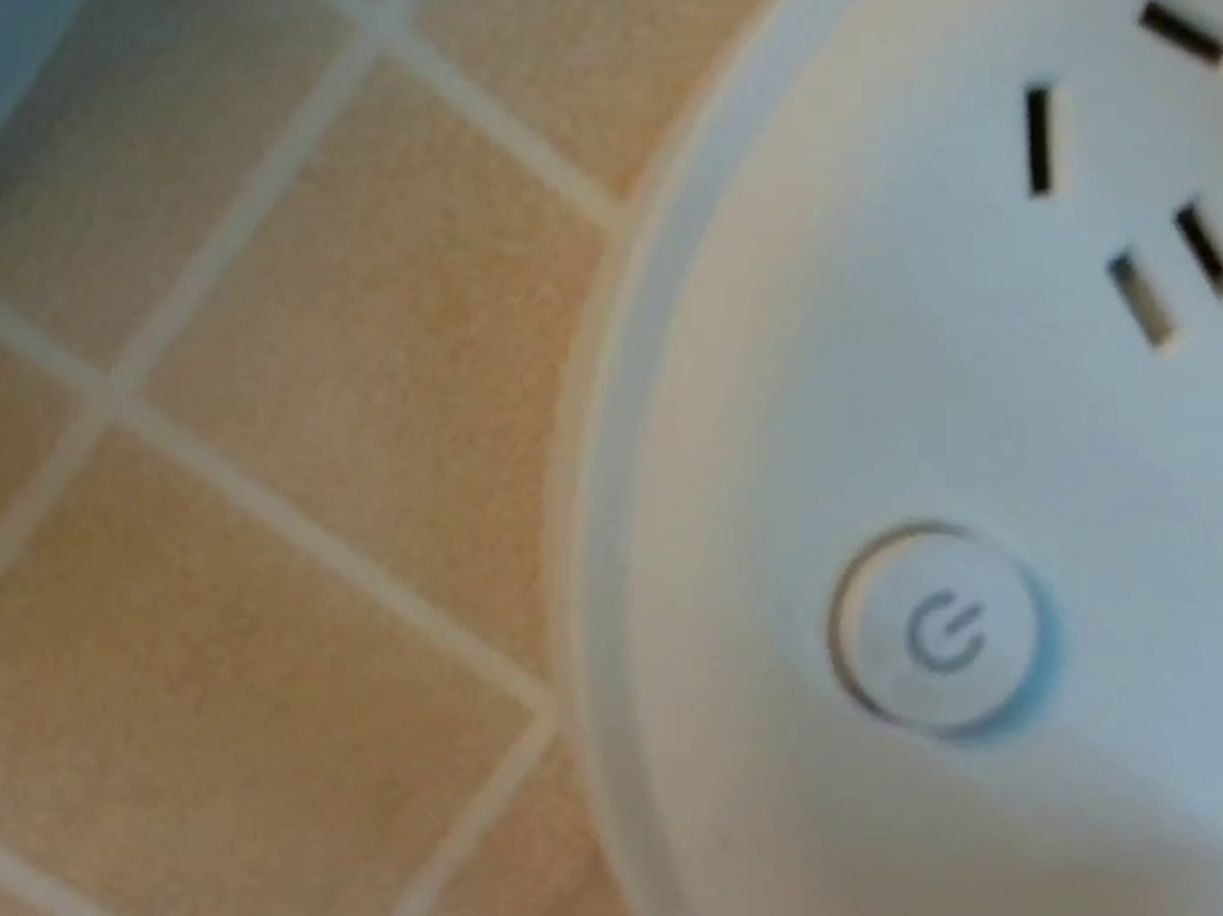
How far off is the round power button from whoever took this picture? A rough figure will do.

12 centimeters.

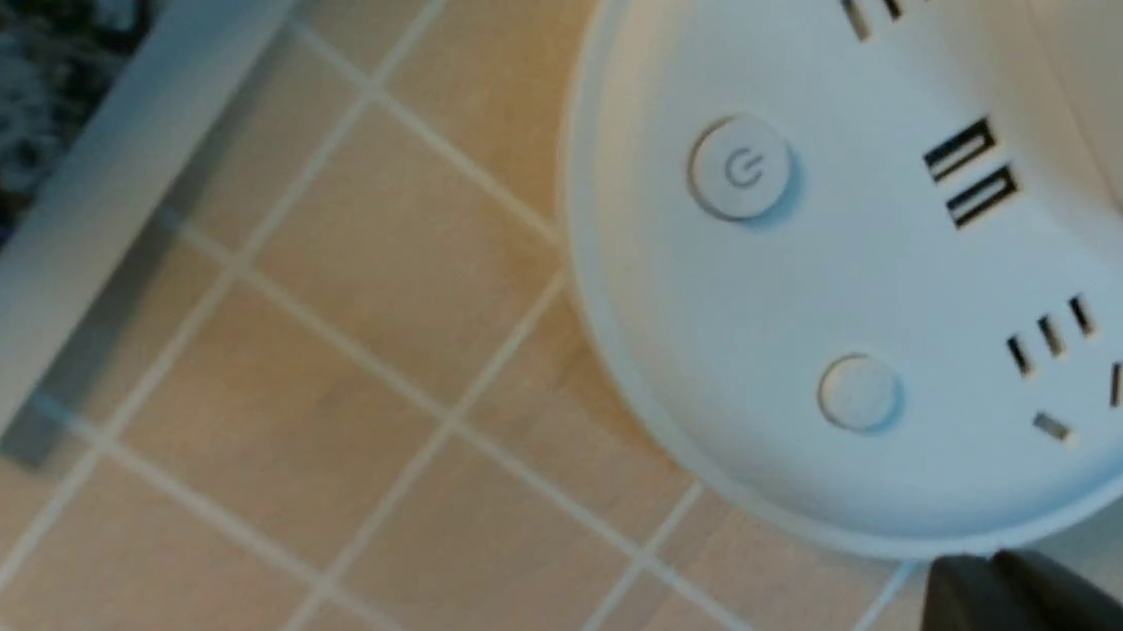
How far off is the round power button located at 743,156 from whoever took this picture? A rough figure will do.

15 centimeters.

